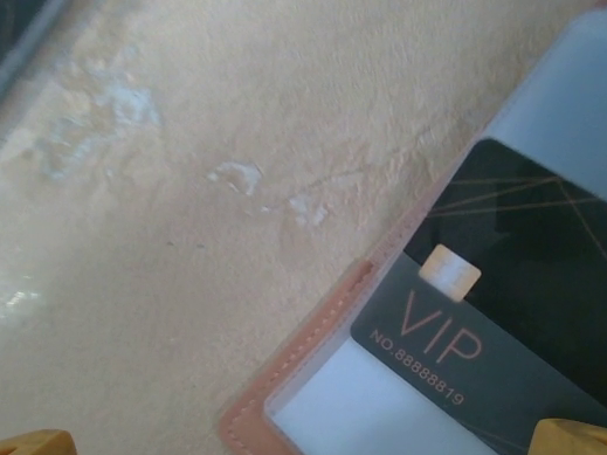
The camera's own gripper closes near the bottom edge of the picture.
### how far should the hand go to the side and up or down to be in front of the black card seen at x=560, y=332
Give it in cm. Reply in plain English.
The move is 5.7 centimetres to the right and 1.8 centimetres up.

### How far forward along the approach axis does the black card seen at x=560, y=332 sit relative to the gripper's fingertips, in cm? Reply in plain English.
Looks like 1.4 centimetres.

